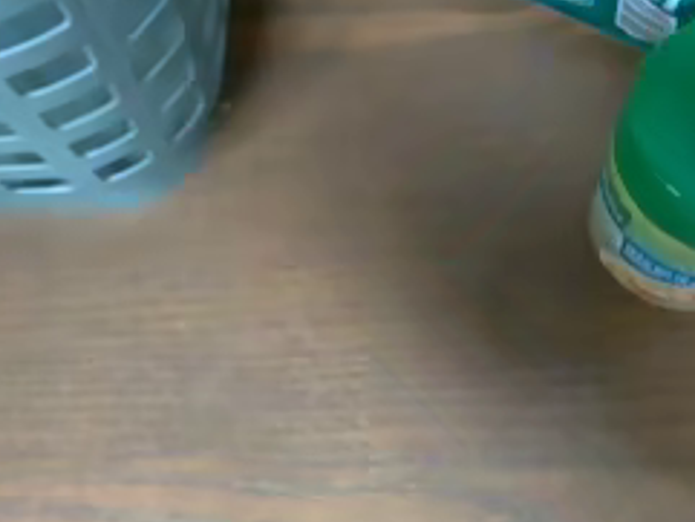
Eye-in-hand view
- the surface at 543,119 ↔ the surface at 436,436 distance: 12 centimetres.
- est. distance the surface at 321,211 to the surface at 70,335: 10 centimetres.
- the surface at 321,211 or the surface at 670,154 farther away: The surface at 321,211.
